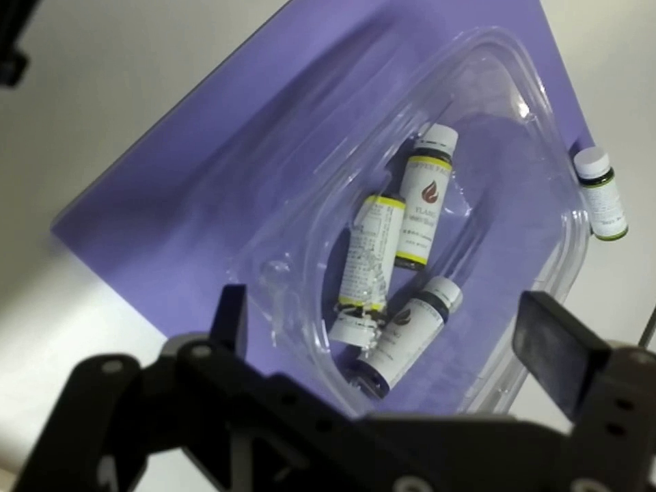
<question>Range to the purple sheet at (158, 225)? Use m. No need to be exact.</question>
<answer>0.21 m</answer>
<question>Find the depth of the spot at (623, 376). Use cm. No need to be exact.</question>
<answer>11 cm</answer>
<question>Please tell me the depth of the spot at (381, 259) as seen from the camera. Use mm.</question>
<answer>258 mm</answer>
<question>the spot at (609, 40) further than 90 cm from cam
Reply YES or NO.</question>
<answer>NO</answer>
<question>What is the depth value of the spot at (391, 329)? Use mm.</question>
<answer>282 mm</answer>
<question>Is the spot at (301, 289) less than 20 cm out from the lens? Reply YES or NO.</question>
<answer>NO</answer>
